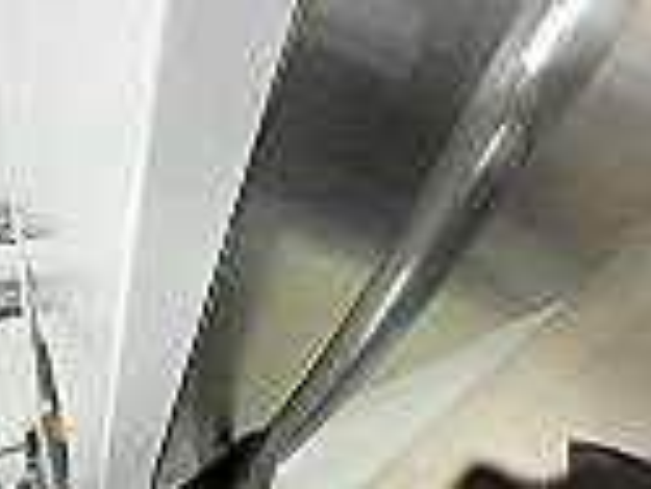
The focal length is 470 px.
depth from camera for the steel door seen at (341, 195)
It's roughly 200 mm from the lens.
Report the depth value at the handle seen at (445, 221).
186 mm.
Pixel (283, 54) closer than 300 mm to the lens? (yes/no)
Yes.
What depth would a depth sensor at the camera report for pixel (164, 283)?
That's 191 mm.
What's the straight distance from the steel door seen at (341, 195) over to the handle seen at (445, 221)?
Approximately 45 mm.
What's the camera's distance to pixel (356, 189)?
About 201 mm from the camera.
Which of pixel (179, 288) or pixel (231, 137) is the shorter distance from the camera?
Pixel (231, 137), I think.
